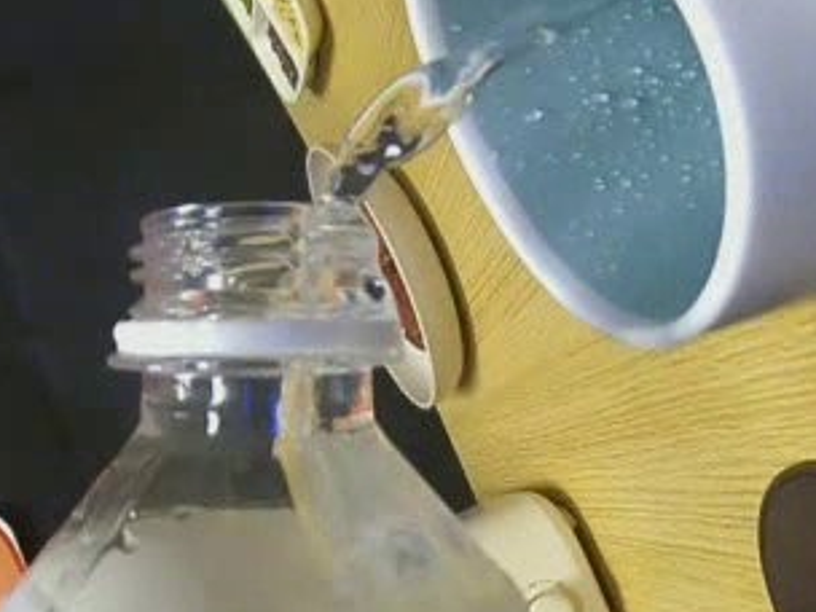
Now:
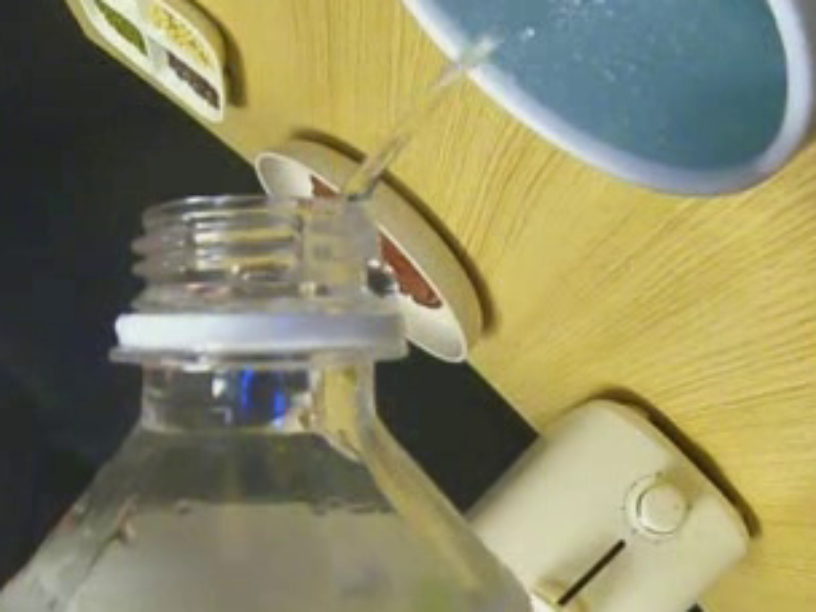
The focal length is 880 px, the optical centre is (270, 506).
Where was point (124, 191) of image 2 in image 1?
[176, 145]
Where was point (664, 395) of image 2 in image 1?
[594, 512]
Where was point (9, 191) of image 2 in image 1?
[85, 100]
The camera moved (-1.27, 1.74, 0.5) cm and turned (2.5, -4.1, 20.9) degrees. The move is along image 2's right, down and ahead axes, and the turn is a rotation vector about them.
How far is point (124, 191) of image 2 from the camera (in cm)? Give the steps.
Same point in image 1: (176, 145)
Lens distortion: too large to triangulate
Depth ≈ 73.6 cm
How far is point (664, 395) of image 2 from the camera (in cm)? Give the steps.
Same point in image 1: (594, 512)
Lens distortion: too large to triangulate
Depth ≈ 39.2 cm
